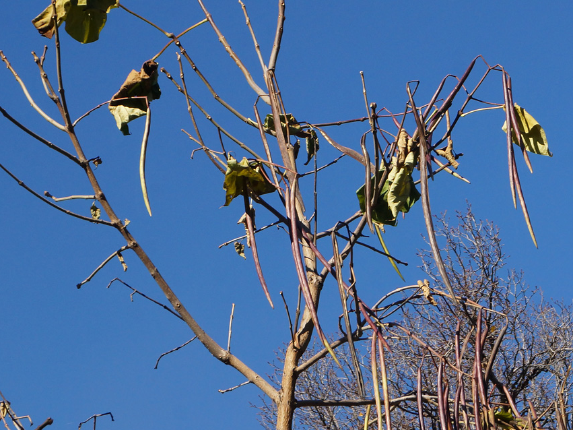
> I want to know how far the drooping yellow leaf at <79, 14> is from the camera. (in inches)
106.6 inches
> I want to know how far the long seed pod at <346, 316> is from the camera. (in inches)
85.2 inches
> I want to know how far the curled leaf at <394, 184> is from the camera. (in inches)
95.6 inches
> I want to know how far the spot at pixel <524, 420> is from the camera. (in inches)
90.3 inches
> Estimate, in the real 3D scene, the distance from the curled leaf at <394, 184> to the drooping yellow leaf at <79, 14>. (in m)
0.790 meters
